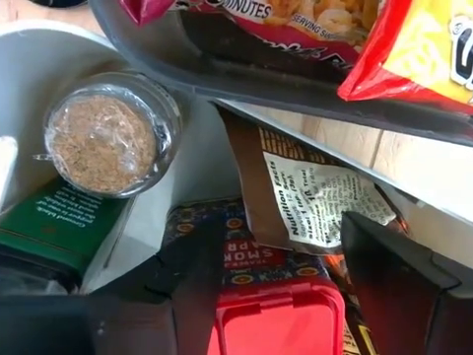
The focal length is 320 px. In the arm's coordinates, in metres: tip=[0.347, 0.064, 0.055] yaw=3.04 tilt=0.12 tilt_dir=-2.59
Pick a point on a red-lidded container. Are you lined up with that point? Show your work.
Red-lidded container: pixel (279, 319)
Spot straight below the gripper: (285, 219)
Gap right in the picture ≈ -0.006 m
Gap up in the picture ≈ -0.022 m
Picture right, in the arm's axes = (cos(yaw), sin(yaw)) = (cos(3.04), sin(3.04)) = (-0.995, 0.101)
Picture up, in the arm's axes = (-sin(yaw), cos(yaw)) = (-0.101, -0.995)
Move = gap right × picture right + gap up × picture up = -0.006 × (-0.995, 0.101) + (-0.022) × (-0.101, -0.995) = (0.008, 0.021) m
Target = tip + move = (0.347, 0.064) + (0.008, 0.021) = (0.355, 0.085) m
Distance to move = √(0.008² + 0.021²) = 0.022 m
Lined up (within 0.02 m)? 0.022 ≥ 0.02, so no
